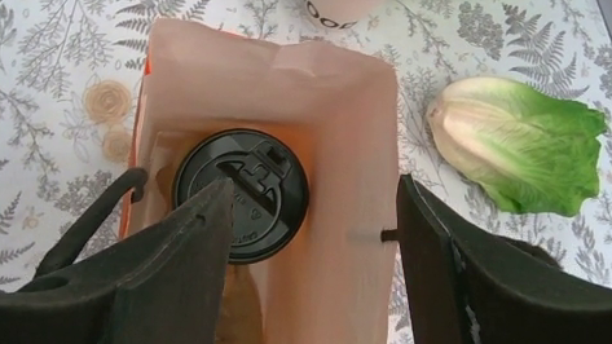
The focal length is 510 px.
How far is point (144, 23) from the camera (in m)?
0.473
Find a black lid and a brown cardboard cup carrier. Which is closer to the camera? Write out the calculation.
Black lid: at (265, 171), depth ≈ 33.2 cm
Brown cardboard cup carrier: at (324, 98), depth ≈ 29.7 cm
Comparison: 29.7 < 33.2
Closer: brown cardboard cup carrier
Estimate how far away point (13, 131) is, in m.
0.422
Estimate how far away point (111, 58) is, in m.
0.458
